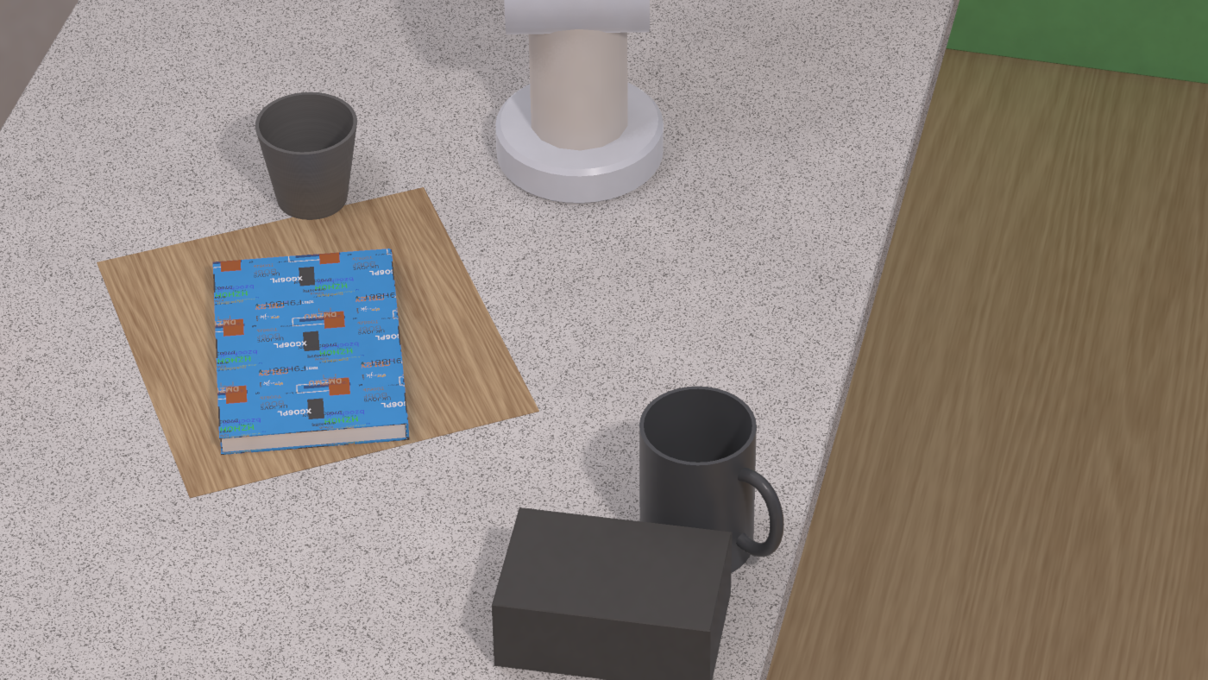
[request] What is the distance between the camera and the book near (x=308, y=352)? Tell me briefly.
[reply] Looking through the camera, the book near (x=308, y=352) is about 2.68 metres away.
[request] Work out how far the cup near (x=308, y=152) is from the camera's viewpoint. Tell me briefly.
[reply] The camera sees the cup near (x=308, y=152) at a depth of 2.77 metres.
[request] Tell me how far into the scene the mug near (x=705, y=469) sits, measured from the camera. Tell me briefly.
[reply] The depth of the mug near (x=705, y=469) is 2.44 metres.
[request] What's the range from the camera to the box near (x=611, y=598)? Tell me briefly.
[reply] Relative to the camera, the box near (x=611, y=598) sits at a depth of 2.42 metres.
